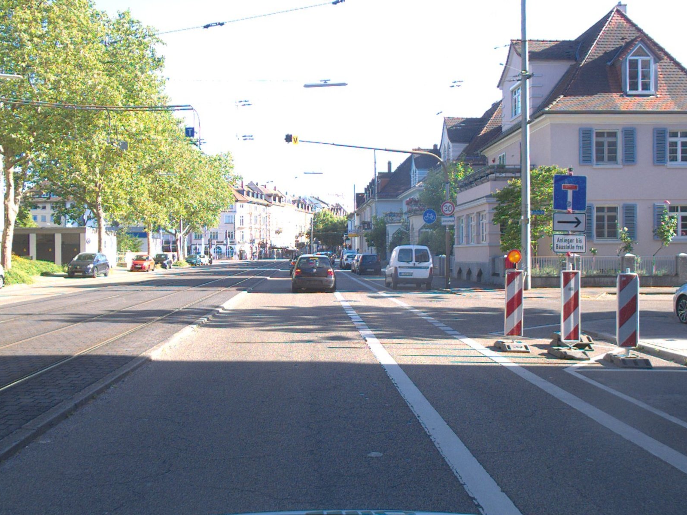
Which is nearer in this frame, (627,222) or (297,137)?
(297,137)

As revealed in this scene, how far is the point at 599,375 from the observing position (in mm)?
9109

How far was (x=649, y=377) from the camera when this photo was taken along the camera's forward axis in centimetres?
899

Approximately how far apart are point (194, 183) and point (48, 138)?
116 ft

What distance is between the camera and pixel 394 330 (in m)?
13.6

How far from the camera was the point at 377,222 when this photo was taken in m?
75.8

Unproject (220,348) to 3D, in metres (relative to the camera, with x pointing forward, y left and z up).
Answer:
(11.01, 1.97, -1.38)

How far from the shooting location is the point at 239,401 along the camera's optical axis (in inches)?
282

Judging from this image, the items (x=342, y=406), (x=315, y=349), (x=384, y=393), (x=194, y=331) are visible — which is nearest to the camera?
(x=342, y=406)

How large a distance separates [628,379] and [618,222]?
72.0ft

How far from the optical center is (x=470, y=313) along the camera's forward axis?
17.4 metres

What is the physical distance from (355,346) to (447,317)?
17.9ft

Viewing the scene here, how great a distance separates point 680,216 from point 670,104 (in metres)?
4.61

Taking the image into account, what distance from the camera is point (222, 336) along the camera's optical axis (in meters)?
12.6

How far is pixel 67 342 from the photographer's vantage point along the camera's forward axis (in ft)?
35.9

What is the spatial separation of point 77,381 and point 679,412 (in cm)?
630

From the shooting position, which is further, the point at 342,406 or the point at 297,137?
the point at 297,137

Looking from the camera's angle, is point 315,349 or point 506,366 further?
point 315,349

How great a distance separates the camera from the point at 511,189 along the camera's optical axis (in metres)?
28.1

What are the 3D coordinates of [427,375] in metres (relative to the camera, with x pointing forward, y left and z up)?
(8.78, -1.06, -1.42)

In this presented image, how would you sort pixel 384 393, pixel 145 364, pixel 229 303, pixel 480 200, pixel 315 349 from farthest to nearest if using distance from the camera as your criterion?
pixel 480 200, pixel 229 303, pixel 315 349, pixel 145 364, pixel 384 393

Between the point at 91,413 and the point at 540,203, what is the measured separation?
78.8 ft

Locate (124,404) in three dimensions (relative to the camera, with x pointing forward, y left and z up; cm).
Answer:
(691, 220, -141)
